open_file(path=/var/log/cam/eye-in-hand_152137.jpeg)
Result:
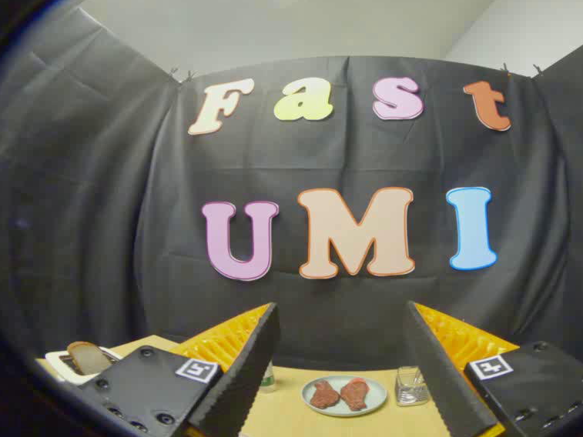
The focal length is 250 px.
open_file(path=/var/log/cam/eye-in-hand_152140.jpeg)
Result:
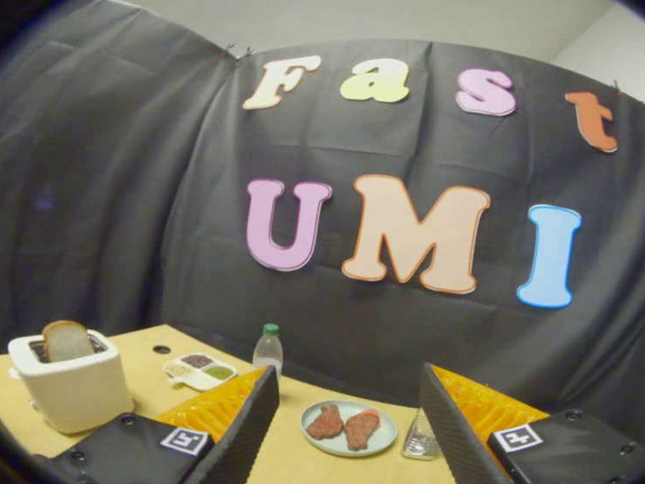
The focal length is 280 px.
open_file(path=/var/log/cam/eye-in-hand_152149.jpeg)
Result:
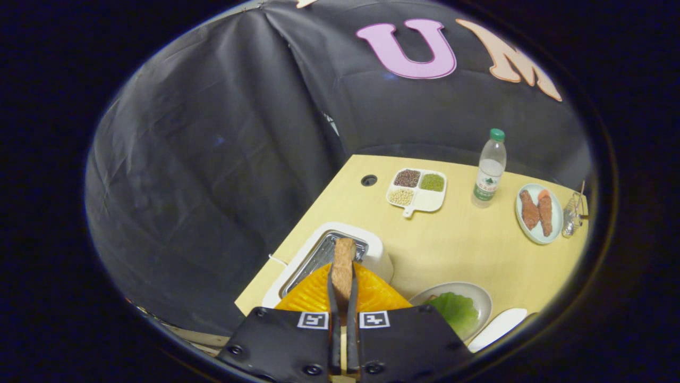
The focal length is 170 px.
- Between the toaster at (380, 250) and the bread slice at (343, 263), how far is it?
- 11 cm.
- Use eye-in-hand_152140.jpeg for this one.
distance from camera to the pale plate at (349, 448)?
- 40 cm.
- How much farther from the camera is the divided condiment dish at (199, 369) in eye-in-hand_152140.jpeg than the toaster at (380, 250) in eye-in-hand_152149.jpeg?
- 40 cm.
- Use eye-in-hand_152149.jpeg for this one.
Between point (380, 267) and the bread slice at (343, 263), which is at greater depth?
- Point (380, 267).
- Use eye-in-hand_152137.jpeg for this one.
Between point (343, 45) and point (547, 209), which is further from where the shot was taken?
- Point (343, 45).
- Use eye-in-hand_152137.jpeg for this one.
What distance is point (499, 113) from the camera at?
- 63 cm.
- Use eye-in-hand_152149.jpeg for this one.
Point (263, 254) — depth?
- 70 cm.
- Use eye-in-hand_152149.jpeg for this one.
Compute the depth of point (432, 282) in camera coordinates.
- 28 cm.
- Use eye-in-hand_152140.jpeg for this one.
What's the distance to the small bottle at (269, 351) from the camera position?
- 53 cm.
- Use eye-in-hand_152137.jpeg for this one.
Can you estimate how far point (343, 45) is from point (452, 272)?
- 206 cm.
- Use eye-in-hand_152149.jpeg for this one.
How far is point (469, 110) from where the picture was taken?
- 37 cm.
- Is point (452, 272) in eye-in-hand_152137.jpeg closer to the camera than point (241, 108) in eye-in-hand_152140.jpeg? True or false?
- True.
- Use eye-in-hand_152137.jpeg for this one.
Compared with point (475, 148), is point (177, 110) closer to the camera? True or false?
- False.
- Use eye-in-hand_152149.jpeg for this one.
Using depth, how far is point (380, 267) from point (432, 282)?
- 17 cm.
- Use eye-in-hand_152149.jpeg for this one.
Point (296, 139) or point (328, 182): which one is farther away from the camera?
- Point (328, 182).
